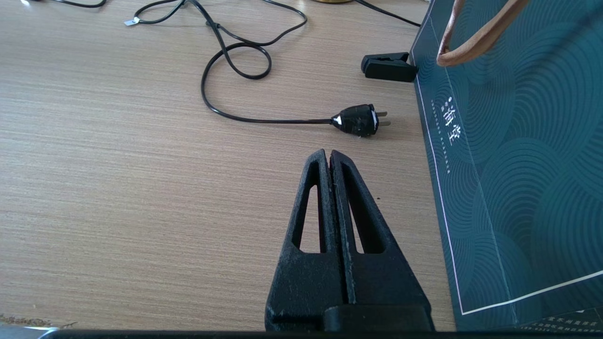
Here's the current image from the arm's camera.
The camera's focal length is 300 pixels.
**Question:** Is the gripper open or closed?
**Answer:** It's closed.

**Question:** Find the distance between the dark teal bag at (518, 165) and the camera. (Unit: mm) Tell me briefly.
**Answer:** Around 155 millimeters.

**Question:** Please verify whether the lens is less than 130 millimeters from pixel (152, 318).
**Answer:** Nope.

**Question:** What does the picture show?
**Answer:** A black gripper over a wood-grain surface with a black power cord and plug, a small black clip, and a dark teal bag with a tan handle.

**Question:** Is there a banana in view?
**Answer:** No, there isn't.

